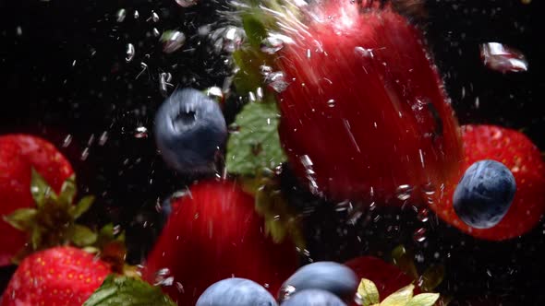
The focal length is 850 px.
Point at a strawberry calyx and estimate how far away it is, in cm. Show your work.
Pixel: (52, 217)
Edges: (19, 229), (93, 198)
Span in the image = sqrt((93 - 19)^2 + (229 - 198)^2) = 80 px
Real span: about 1.9 cm
Depth = focal length * real span / span in the image = 850 * 1.9 / 80 = 20.2 cm
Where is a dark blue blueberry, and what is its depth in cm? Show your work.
Pixel: (189, 131)
Edges: (187, 88), (192, 171)
Span in the image = sqrt((192 - 187)^2 + (171 - 88)^2) = 83 px
Real span: about 1.6 cm
Depth = focal length * real span / span in the image = 850 * 1.6 / 83 = 16.4 cm
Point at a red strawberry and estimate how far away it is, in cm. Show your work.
Pixel: (381, 274)
Edges: (349, 260), (419, 291)
Span in the image = sqrt((419 - 349)^2 + (291 - 260)^2) = 77 px
Real span: about 1.4 cm
Depth = focal length * real span / span in the image = 850 * 1.4 / 77 = 15.5 cm
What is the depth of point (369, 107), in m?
0.15
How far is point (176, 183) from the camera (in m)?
0.17
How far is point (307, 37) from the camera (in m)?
0.16
